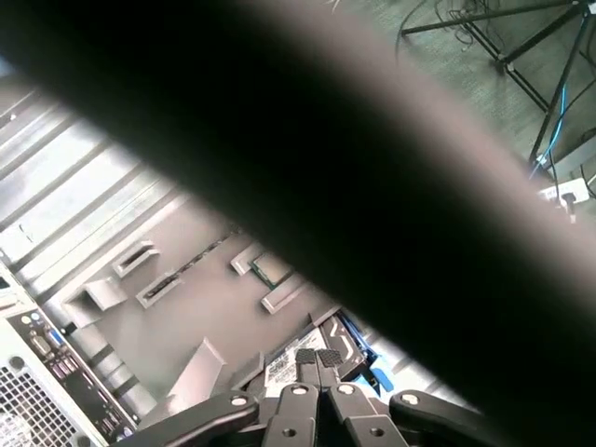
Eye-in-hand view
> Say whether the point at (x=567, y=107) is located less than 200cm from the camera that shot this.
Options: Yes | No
Yes
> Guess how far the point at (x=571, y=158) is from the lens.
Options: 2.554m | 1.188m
1.188m
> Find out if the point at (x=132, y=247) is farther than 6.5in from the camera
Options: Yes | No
Yes
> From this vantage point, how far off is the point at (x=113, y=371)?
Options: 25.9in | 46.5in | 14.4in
14.4in
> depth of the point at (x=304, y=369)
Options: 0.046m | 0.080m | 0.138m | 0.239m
0.138m
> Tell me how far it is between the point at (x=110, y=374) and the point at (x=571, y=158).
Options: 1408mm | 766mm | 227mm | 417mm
1408mm
